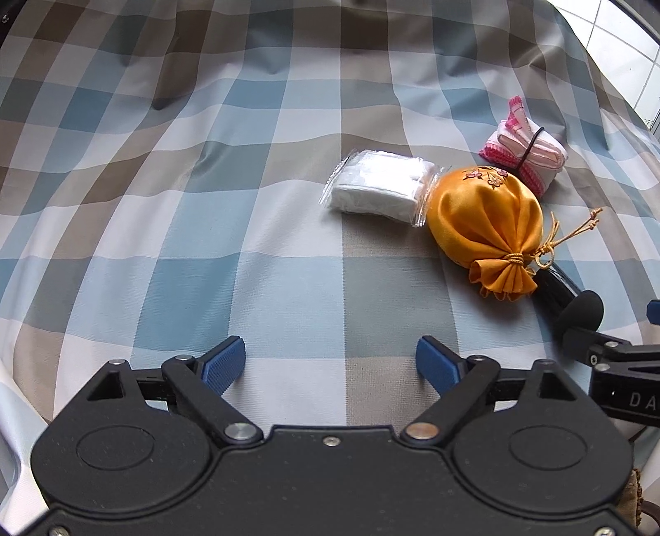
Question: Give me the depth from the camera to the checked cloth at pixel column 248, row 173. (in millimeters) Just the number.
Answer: 234

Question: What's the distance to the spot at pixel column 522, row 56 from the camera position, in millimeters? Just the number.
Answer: 311

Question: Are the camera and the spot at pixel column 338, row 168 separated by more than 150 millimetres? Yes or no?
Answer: Yes.

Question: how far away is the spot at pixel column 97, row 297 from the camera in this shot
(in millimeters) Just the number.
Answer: 166

